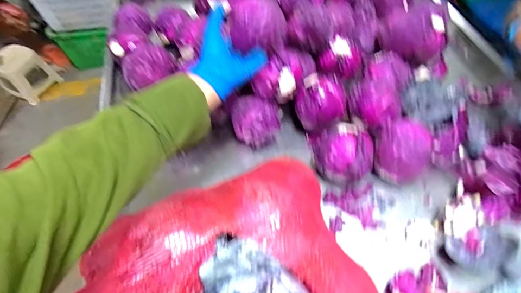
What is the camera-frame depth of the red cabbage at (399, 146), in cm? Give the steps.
Edges: (403, 118), (403, 183)
True size across the view ~ 14.3 cm
Size in pixels = 183 - 118 = 65 px
Focal length ~ 310 px
Distance = focal length * true size / size in pixels = 310 * 14.3 / 65 = 68.2 cm
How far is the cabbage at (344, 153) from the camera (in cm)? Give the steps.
Edges: (311, 153), (373, 153)
True size across the view ~ 13.8 cm
Size in pixels = 373 - 311 = 62 px
Distance = focal length * true size / size in pixels = 310 * 13.8 / 62 = 69.0 cm
